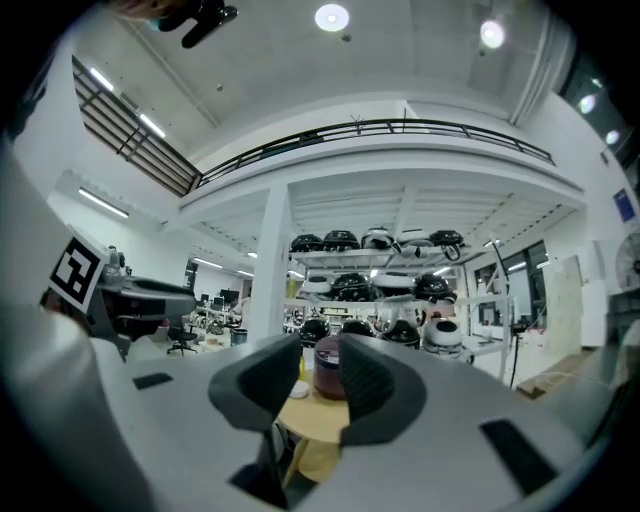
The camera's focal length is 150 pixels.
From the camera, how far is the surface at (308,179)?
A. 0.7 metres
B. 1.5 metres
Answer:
B
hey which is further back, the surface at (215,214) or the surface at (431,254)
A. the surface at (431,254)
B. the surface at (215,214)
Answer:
B
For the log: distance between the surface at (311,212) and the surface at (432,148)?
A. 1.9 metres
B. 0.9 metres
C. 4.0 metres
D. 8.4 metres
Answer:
A
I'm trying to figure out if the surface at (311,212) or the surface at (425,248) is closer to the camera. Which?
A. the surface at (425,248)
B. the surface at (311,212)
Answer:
A
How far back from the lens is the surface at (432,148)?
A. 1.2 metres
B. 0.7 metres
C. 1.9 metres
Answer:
A
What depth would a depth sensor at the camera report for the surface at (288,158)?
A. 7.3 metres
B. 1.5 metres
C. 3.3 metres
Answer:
B
